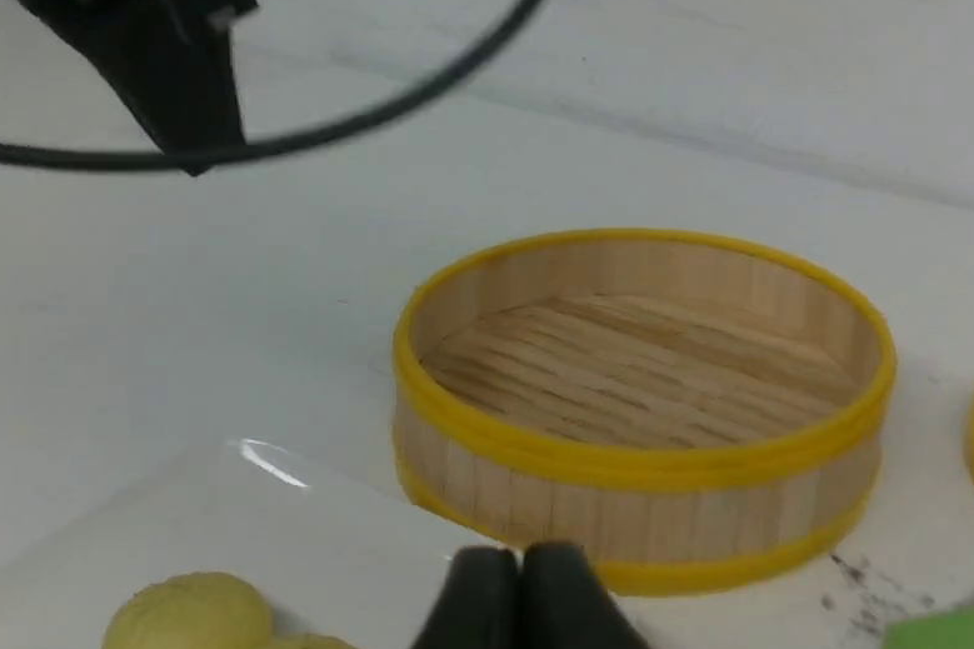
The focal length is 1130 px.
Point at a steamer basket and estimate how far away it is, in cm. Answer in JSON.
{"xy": [644, 369], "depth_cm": 54.8}
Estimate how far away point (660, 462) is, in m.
0.41
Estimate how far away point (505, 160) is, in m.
0.90
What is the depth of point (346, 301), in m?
0.68
